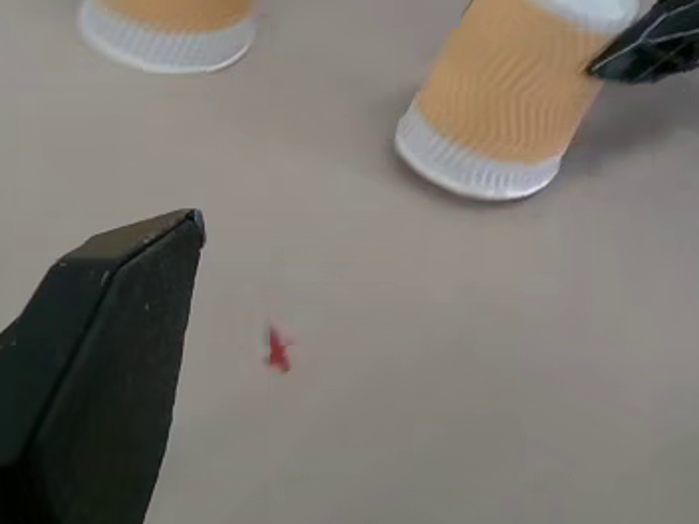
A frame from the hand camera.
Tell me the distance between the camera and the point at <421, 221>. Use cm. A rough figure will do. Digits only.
31
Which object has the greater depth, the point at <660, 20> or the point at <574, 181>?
point at <574, 181>
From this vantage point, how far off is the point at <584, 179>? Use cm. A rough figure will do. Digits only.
35
